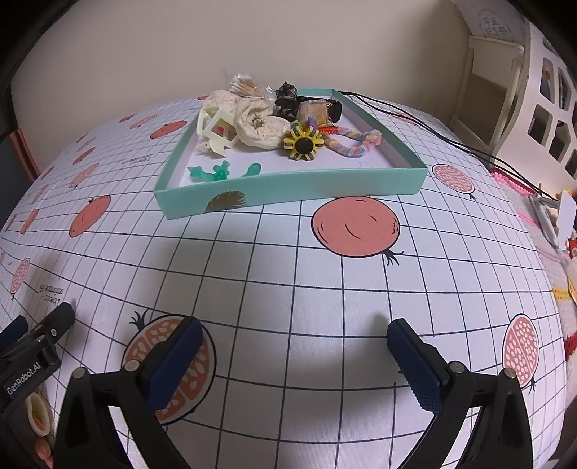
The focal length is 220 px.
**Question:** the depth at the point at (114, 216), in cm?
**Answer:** 17 cm

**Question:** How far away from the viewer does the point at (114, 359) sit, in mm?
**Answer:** 95 mm

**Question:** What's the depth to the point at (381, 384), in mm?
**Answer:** 95 mm

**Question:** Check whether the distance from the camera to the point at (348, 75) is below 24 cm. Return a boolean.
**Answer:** False

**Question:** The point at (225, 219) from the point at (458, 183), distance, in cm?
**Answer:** 27 cm

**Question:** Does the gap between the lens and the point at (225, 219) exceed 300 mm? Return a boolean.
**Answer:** False

